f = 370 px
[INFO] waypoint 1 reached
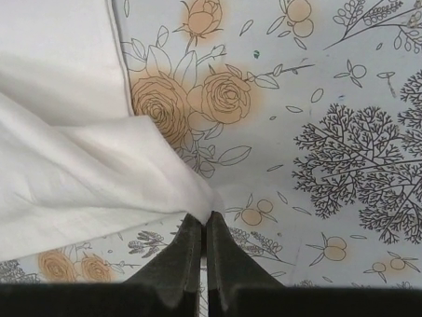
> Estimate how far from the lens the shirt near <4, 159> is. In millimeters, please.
260
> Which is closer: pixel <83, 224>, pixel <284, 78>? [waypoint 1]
pixel <284, 78>
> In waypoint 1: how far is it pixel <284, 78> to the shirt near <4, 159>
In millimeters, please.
206
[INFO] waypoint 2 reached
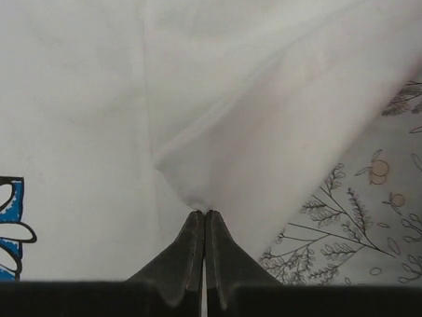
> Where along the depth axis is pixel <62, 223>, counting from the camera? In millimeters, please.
205
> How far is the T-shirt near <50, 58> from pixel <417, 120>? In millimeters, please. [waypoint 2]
204
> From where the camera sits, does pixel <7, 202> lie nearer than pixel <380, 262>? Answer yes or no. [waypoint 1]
no
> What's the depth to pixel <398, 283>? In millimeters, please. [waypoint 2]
200
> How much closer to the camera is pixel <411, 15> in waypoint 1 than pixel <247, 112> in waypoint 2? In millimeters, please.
45
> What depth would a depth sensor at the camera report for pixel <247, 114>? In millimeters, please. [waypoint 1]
184
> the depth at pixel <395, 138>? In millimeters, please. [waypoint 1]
161
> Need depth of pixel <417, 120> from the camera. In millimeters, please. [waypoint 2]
198
